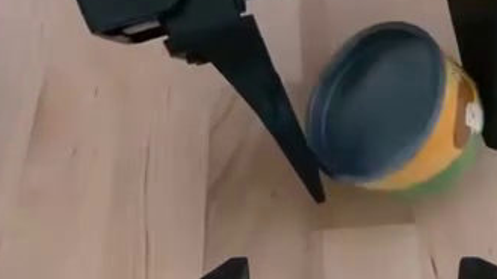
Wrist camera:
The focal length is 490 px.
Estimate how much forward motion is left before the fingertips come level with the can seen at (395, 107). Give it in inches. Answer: 3.2 inches.
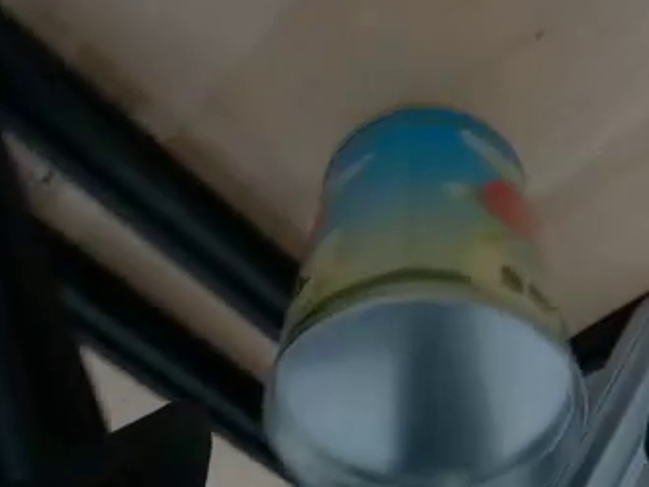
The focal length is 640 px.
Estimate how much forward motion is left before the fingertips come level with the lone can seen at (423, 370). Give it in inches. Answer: 1.6 inches.
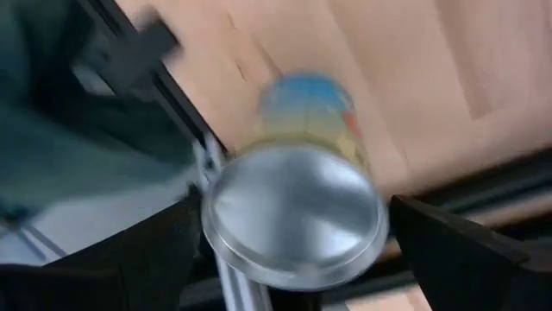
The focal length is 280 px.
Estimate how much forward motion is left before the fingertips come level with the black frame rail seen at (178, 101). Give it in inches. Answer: 3.4 inches.
